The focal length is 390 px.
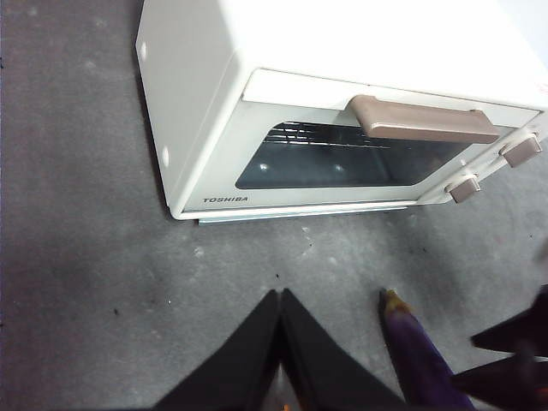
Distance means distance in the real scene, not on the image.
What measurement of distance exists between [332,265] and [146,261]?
0.191 m

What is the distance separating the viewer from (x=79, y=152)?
0.357 metres

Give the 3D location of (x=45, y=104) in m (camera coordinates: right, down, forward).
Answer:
(-0.220, -0.096, 0.367)

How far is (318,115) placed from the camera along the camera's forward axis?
0.845 feet

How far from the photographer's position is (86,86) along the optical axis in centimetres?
39.7

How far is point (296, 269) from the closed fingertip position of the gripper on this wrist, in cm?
27.5

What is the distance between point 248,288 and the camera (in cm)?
36.1

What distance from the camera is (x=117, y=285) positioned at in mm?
312

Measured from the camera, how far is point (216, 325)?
330 mm

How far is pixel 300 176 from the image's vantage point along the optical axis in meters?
0.421

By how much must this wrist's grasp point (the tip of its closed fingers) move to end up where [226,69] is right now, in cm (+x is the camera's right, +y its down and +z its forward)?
(-3.1, -10.5, 9.1)

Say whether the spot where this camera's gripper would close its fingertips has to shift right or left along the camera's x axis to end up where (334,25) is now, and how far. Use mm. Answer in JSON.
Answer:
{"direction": "right", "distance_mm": 32}

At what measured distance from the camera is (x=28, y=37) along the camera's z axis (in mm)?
398

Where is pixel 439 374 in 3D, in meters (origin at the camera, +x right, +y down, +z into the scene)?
(0.146, 0.155, 0.359)

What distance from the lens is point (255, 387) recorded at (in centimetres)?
8.2

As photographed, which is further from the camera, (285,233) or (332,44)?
(285,233)

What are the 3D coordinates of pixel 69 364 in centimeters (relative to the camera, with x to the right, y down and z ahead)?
(-14.6, 11.0, 27.1)

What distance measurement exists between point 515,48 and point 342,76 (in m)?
0.244

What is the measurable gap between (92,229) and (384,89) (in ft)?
0.834

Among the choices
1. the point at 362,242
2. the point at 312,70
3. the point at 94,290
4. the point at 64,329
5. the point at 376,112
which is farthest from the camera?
the point at 362,242

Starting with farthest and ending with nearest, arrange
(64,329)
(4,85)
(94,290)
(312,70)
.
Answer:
(4,85)
(94,290)
(64,329)
(312,70)

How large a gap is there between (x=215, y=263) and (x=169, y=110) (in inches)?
5.53

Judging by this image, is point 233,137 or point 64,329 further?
point 64,329

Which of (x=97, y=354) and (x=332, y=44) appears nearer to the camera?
(x=332, y=44)

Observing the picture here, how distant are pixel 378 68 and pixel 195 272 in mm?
224

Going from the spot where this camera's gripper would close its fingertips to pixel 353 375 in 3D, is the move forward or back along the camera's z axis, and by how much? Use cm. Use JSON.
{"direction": "back", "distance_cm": 5.1}

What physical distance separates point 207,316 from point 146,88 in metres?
0.222
